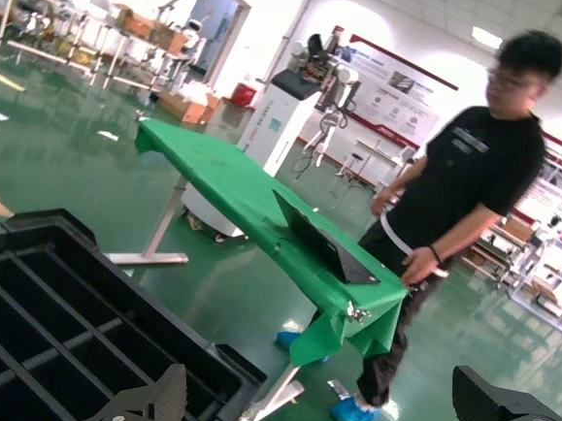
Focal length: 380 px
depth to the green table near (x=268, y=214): 1.340 m.
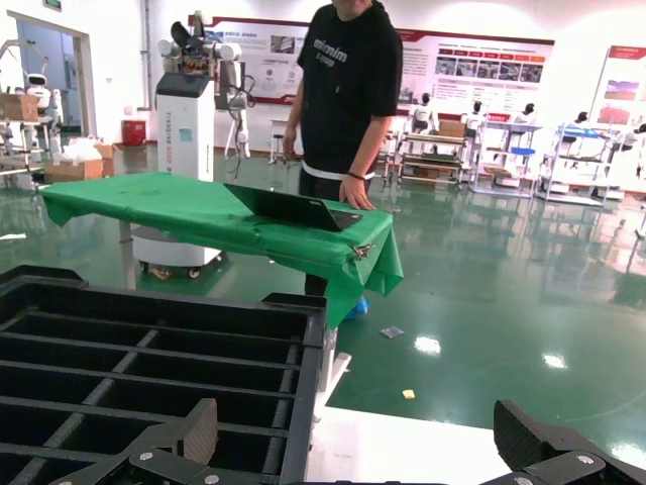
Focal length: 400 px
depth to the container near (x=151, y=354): 0.352 m.
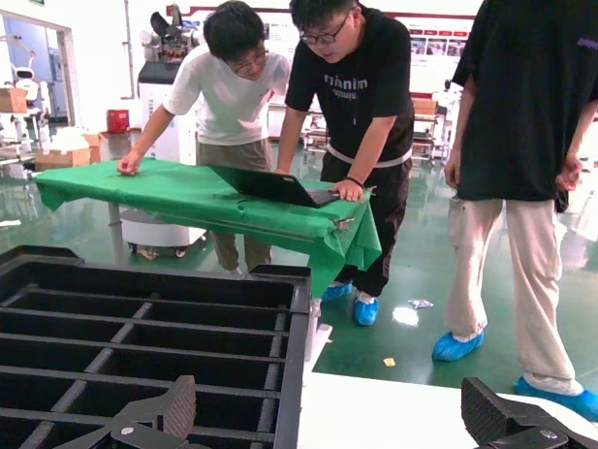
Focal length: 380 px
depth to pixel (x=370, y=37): 1.204 m.
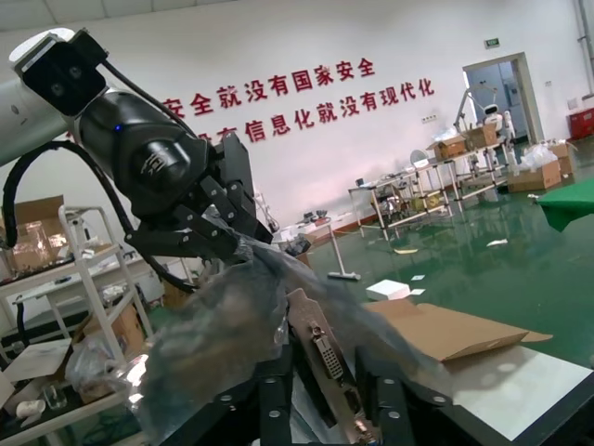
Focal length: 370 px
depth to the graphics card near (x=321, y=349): 0.180 m.
